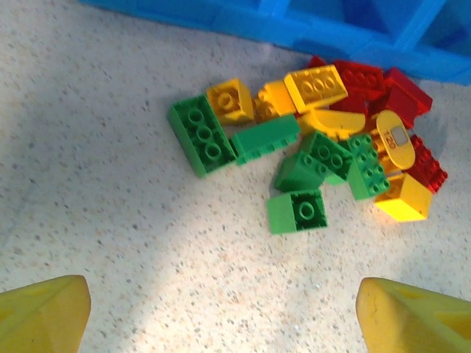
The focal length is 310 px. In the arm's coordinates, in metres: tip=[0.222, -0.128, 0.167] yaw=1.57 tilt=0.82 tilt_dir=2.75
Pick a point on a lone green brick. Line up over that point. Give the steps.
Lone green brick: pixel (298, 212)
Spot straight below the gripper: (145, 275)
Offset right in the image ≈ 0.111 m
Offset up in the image ≈ 0.048 m
Image right, in the arm's axes = (cos(yaw), sin(yaw)) = (cos(1.57), sin(1.57)) = (0.001, 1.000)
Image up, in the arm's axes = (-sin(yaw), cos(yaw)) = (-1.000, 0.001)
Move = offset right × image right + offset up × image up = 0.111 × (0.001, 1.000) + 0.048 × (-1.000, 0.001) = (-0.048, 0.111) m
Target = tip + move = (0.222, -0.128) + (-0.048, 0.111) = (0.174, -0.017) m
Length of the move = √((-0.048)² + 0.111²) = 0.121 m
Lined up already (within 0.02 m)? 0.121 ≥ 0.02, so no
